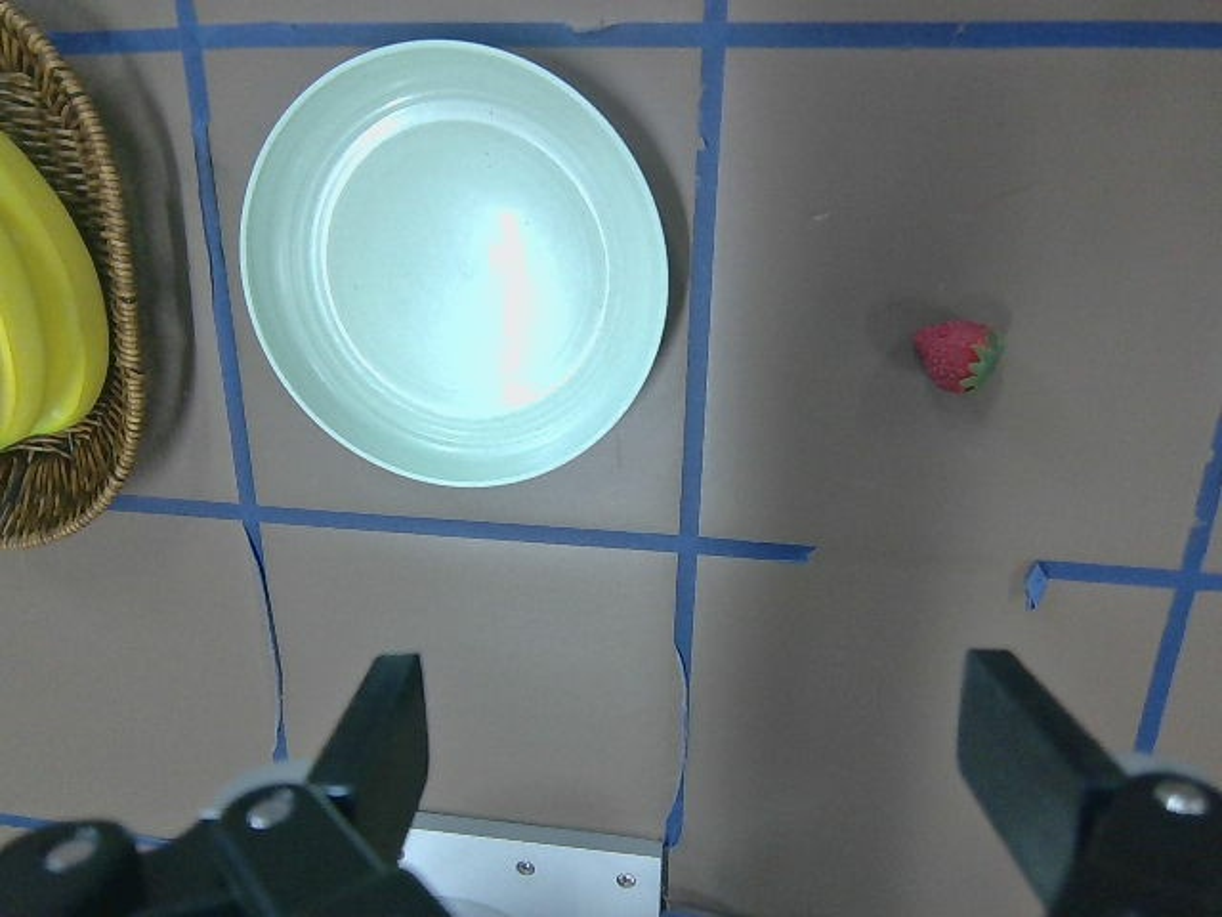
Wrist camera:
- If the robot must push one through a tight opening, which is the safer choice, the strawberry at (x=961, y=352) or the plate at (x=455, y=249)?
- The strawberry.
- If someone blew on the strawberry at (x=961, y=352) from the side facing the middle of the photo, which way would it drift in the image, right or left?
- Right.
- Is a small cleared corner of the counter enough for the strawberry at (x=961, y=352) if it's enough for the plate at (x=455, y=249)?
- Yes.
